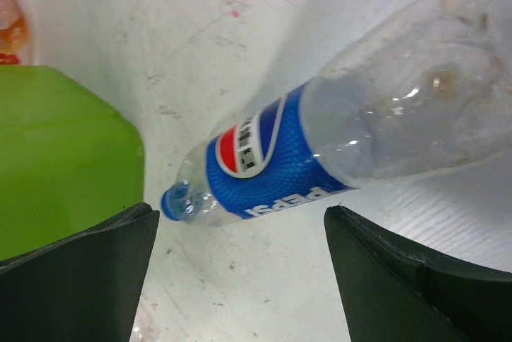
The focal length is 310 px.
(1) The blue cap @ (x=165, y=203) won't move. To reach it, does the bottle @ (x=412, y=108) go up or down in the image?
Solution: down
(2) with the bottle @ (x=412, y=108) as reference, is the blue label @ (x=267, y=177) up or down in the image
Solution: down
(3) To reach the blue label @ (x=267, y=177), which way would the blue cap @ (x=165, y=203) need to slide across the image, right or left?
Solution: right
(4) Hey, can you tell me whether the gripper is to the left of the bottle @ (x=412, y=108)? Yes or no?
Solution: yes
